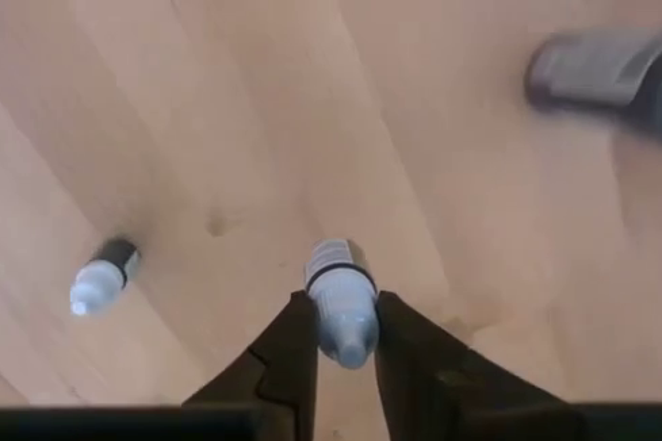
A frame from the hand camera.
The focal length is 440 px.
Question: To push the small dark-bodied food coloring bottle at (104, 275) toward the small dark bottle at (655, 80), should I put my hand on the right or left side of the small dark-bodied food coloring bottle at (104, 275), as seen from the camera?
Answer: left

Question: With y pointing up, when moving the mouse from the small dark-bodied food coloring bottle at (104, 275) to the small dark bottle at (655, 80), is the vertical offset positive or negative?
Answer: positive

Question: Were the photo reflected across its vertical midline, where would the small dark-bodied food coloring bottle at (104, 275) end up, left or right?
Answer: right

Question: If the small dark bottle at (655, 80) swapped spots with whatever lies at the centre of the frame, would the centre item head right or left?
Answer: right

